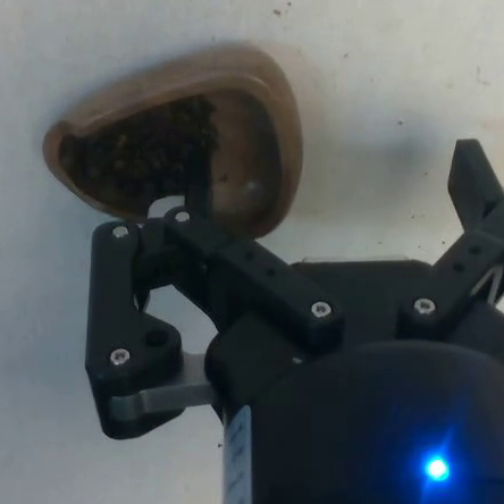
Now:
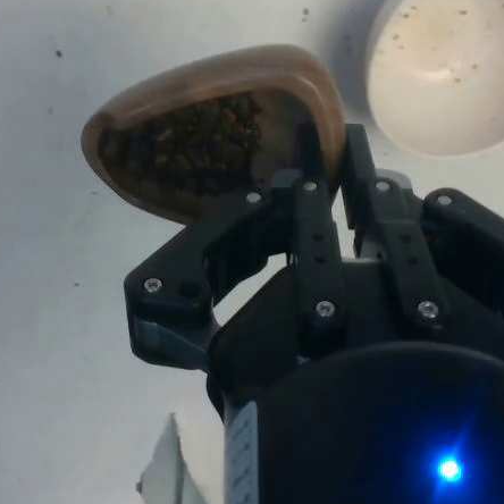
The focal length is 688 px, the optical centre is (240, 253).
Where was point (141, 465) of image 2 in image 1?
out of view
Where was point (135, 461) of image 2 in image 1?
out of view
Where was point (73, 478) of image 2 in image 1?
out of view
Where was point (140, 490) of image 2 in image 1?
out of view
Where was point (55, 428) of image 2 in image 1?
out of view
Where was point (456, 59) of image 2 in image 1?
out of view
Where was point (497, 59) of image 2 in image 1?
out of view
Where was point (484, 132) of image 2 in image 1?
out of view
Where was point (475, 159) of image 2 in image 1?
out of view
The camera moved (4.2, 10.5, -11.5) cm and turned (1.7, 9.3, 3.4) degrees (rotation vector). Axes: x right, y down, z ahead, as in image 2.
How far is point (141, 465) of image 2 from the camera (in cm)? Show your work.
In image 1: out of view, so can't triangulate
Depth by eye ≈ 64.2 cm
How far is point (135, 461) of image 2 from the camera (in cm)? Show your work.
In image 1: out of view, so can't triangulate
Depth by eye ≈ 63.8 cm
